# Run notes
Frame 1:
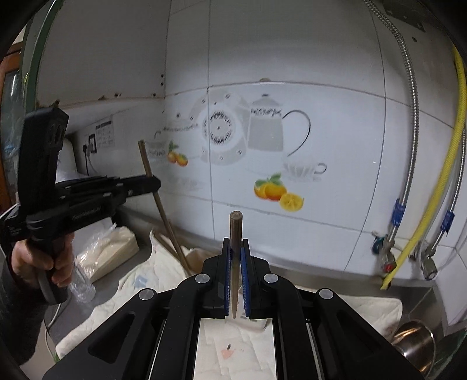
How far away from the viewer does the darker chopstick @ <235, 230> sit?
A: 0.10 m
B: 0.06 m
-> A
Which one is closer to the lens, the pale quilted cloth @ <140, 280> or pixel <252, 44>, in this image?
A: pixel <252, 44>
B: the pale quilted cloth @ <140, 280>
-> A
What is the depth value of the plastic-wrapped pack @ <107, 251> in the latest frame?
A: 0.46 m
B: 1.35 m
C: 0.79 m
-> A
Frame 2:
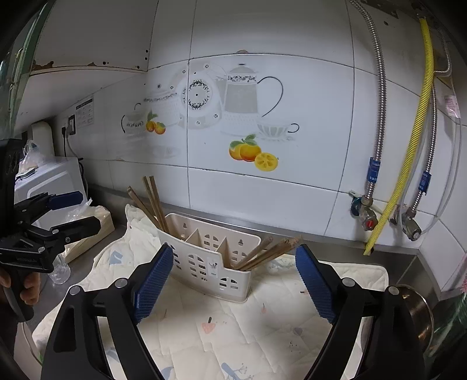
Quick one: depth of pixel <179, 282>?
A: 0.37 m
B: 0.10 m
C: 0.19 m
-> A
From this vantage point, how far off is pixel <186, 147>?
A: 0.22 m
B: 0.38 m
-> B
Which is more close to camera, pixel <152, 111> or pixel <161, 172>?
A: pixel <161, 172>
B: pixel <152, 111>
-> B
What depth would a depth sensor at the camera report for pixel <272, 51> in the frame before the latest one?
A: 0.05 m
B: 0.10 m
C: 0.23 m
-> C
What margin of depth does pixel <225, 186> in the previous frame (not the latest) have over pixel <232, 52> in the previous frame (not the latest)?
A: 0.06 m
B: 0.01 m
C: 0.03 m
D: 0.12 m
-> D
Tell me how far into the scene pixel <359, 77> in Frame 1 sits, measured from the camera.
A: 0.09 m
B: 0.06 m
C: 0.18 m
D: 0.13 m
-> C
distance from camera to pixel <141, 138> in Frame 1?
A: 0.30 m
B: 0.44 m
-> B
